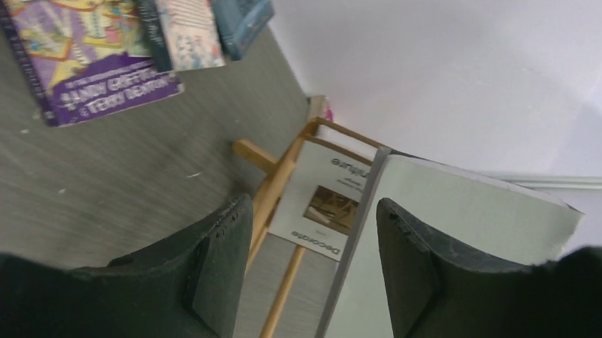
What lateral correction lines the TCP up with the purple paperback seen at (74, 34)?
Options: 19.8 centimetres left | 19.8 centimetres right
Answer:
19.8 centimetres left
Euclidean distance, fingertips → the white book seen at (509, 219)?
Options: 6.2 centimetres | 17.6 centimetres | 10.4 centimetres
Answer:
17.6 centimetres
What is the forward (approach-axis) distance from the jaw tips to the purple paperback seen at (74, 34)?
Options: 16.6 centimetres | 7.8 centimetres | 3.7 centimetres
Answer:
16.6 centimetres
